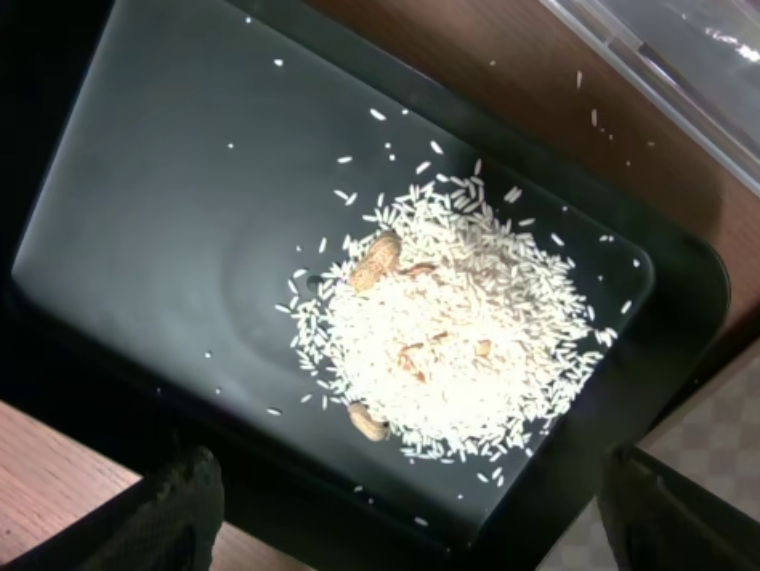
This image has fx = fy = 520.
Should the end effector go left or right so it's aligned with the black tray at x=98, y=191? left
In 3D, how far are the fingertips from the rice scraps at x=440, y=347? approx. 125 mm
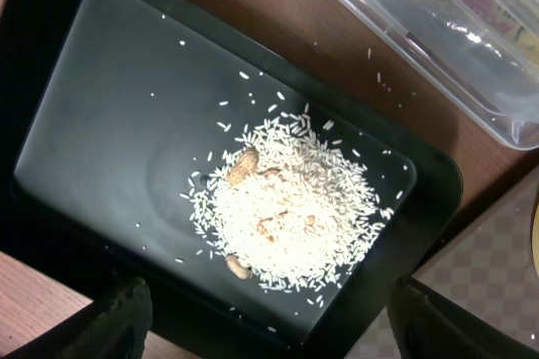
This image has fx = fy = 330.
Should the end effector go left or right so it's aligned with the black tray at x=93, y=117? left
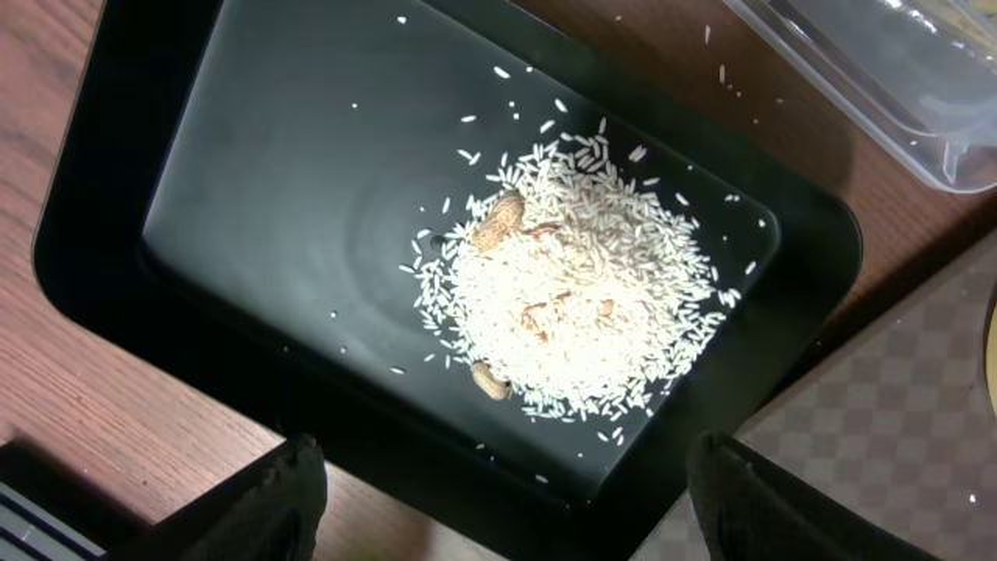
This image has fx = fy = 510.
Should the end effector go left or right so it's aligned with the shallow black tray at x=267, y=142? left
